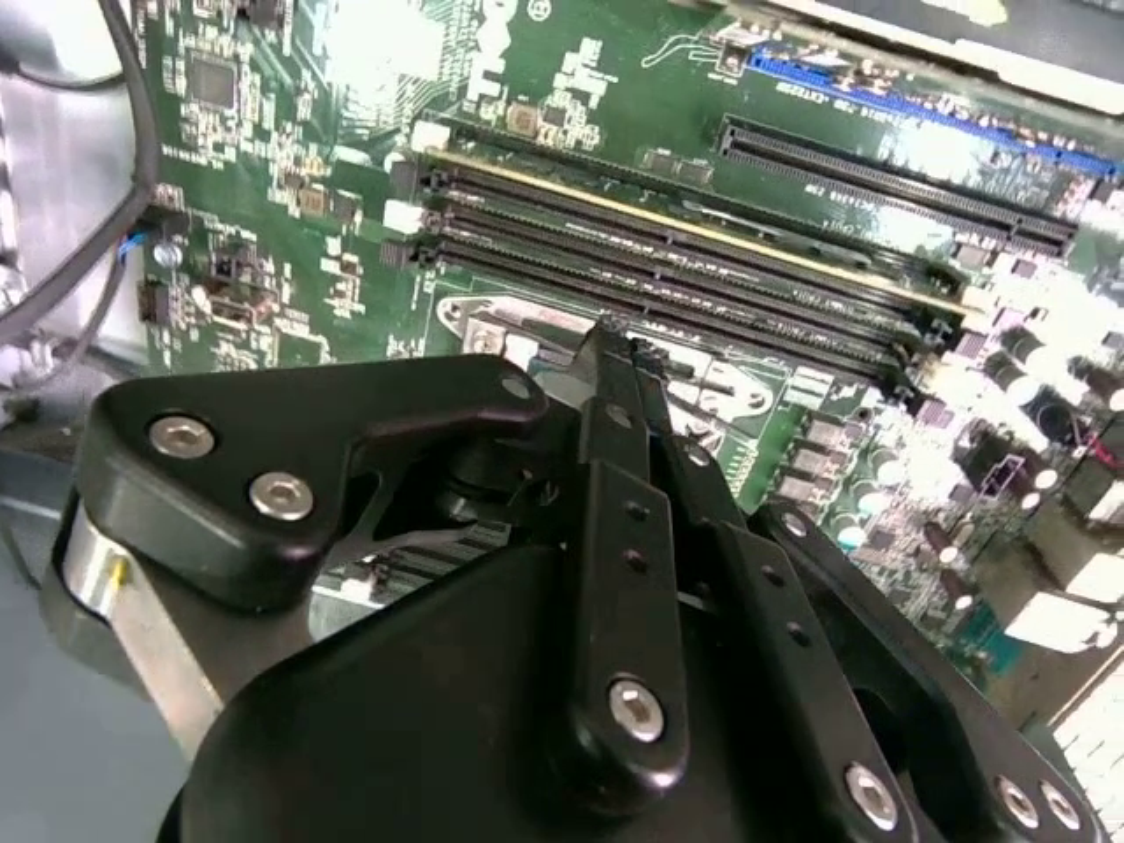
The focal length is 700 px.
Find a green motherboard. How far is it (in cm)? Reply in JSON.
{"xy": [852, 236], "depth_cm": 18.3}
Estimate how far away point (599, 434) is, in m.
0.11
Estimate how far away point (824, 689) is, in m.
0.07
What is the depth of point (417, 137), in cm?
16.3
